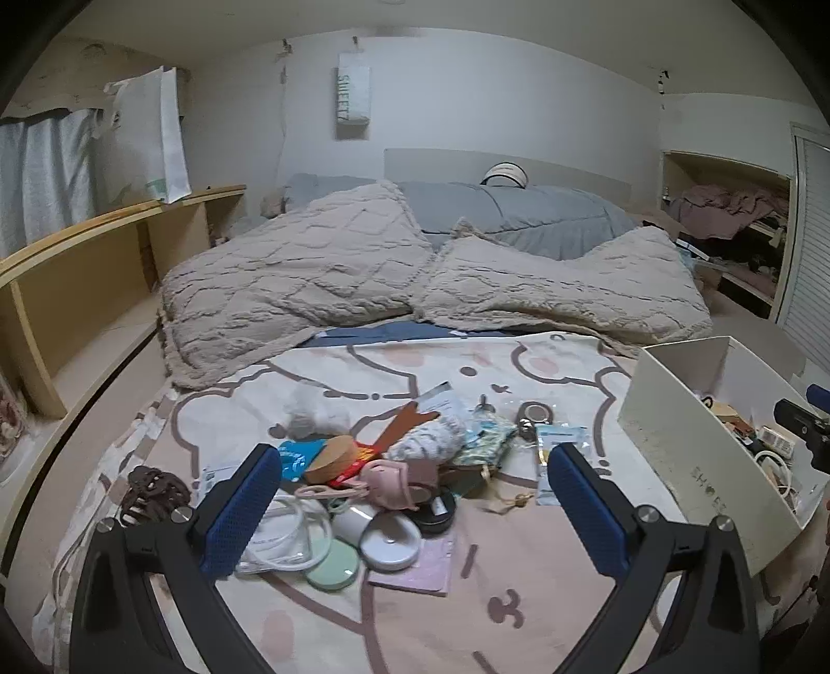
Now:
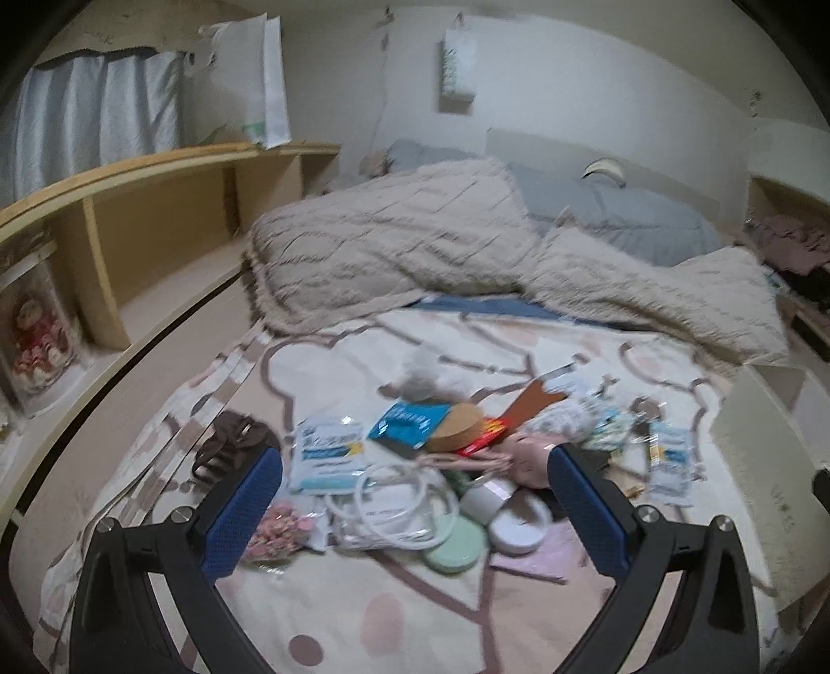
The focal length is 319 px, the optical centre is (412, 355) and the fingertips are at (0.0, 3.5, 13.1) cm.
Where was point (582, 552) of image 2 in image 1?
[462, 565]
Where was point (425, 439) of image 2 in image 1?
[300, 474]
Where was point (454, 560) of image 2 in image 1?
[330, 579]
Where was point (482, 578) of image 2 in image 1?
[362, 593]
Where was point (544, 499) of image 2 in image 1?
[412, 518]
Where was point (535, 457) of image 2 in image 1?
[383, 483]
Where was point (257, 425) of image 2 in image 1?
[163, 476]
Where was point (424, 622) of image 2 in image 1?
[313, 634]
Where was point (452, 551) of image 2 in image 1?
[329, 571]
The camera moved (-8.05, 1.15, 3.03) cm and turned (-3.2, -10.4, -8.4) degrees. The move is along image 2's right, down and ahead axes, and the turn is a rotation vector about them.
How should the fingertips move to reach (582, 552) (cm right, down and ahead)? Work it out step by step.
Match in image 1: (462, 565)
Lens distortion: too large to triangulate
Depth by eye ≈ 19.6 cm
Right of the camera ≈ 13.9 cm
Down from the camera ≈ 16.1 cm
From the fingertips = (right, down, depth) − fingertips = (13.9, 16.1, 19.6) − (0.0, 3.5, 13.1) = (13.9, 12.6, 6.5) cm
Is that point where the fingertips would close? no
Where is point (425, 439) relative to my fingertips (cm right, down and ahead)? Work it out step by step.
Match in image 1: (300, 474)
Lens distortion: too large to triangulate
Depth by eye ≈ 27.3 cm
Right of the camera ≈ 1.1 cm
Down from the camera ≈ 7.4 cm
From the fingertips = (right, down, depth) − fingertips = (1.1, 7.4, 27.3) − (0.0, 3.5, 13.1) = (1.1, 3.9, 14.2) cm
Is that point where the fingertips would close? no
